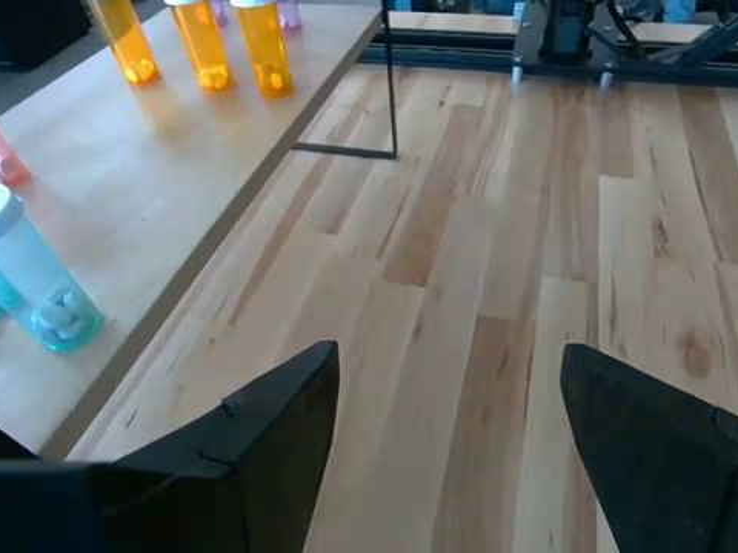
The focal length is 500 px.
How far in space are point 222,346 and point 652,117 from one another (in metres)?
0.500

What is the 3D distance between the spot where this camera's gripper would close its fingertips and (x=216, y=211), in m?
0.178

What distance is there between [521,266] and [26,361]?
0.326 meters

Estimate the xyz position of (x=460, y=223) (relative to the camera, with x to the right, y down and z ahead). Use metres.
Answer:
(0.083, -0.048, 0.442)

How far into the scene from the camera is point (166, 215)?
252 mm

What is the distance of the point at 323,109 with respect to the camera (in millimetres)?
605

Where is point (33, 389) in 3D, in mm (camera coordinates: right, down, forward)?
(-121, 41, 191)

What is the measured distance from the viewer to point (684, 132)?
19.59 inches

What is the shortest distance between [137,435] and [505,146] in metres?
0.421

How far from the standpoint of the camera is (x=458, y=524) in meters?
0.277

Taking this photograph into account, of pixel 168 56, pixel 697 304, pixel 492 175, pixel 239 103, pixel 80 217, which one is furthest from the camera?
pixel 492 175

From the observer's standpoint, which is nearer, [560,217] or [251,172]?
[251,172]

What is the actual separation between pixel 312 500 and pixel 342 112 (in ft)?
1.838

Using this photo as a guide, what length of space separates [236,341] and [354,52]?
0.233m

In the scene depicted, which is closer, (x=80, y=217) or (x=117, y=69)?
(x=80, y=217)

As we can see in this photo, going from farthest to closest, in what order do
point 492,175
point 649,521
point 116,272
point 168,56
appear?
point 492,175, point 168,56, point 116,272, point 649,521

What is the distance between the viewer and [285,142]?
0.298 meters

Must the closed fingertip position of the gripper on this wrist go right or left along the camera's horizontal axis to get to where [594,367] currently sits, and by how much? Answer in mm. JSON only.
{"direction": "right", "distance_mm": 21}

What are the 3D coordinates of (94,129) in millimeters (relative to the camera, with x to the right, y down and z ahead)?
(-166, -89, 318)

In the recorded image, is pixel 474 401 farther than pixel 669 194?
No

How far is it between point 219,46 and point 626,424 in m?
0.330

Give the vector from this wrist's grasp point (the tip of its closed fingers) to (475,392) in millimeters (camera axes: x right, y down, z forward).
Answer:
(52, 58, 222)

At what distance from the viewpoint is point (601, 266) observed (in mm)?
388

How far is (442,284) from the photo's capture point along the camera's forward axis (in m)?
0.397

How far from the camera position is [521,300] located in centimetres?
37.6

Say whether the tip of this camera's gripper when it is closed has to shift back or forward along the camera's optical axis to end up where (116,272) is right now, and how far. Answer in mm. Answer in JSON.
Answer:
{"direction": "forward", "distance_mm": 120}

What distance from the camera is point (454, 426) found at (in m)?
0.316
